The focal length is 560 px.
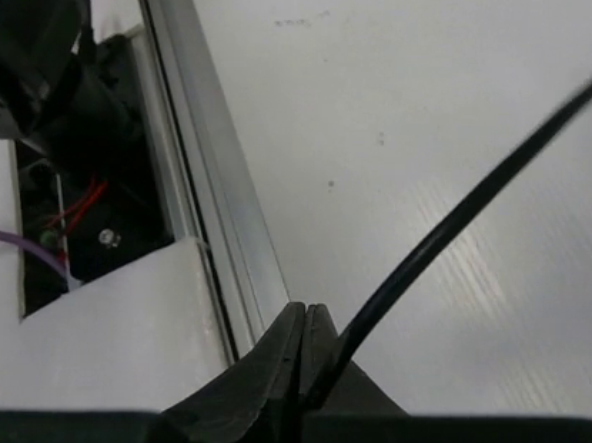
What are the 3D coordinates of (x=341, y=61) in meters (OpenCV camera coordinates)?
(0.030, -0.104, 0.369)

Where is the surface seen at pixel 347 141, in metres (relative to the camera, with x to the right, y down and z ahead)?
(0.031, -0.048, 0.339)

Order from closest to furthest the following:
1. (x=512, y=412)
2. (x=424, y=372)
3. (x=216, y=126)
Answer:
(x=512, y=412) < (x=424, y=372) < (x=216, y=126)

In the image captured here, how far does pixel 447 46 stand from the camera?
1.133 feet

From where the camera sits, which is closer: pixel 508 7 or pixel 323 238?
pixel 323 238

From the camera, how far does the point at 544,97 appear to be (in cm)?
30.6

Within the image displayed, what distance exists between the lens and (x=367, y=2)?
0.39 m

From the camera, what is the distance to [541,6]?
33.4 centimetres

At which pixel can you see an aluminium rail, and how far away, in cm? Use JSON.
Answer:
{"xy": [194, 150], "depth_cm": 38.3}

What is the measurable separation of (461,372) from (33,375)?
246 mm

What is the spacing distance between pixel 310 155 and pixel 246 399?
0.27 m

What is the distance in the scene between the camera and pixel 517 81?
0.32m

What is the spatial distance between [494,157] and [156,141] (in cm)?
22.0

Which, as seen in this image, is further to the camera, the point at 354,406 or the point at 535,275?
the point at 535,275

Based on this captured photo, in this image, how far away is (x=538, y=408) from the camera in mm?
238

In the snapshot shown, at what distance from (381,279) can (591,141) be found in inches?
5.18

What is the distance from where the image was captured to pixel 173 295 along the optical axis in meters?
0.32

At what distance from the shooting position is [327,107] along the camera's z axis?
356 mm
